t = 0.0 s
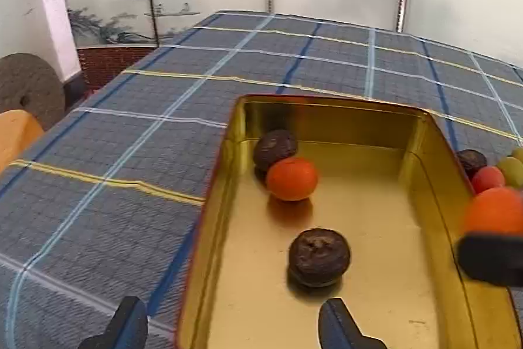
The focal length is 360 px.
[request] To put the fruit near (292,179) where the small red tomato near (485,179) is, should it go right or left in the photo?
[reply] right
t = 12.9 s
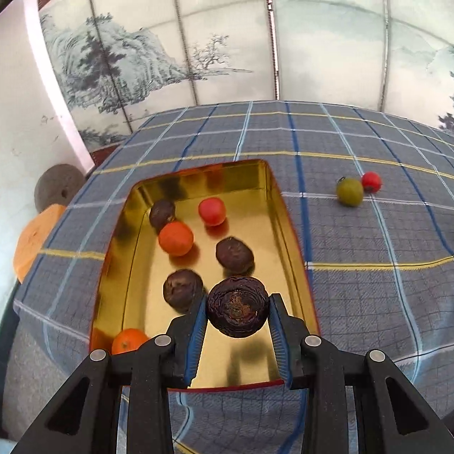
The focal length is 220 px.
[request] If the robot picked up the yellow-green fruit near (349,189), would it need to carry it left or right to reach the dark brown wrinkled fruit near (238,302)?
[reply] left
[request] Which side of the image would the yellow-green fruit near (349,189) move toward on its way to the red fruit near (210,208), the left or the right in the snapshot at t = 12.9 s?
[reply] left
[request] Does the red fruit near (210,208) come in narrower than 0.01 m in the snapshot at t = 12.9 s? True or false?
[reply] False.
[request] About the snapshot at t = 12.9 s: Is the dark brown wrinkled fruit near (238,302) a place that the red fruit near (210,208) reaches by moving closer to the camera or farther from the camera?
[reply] closer
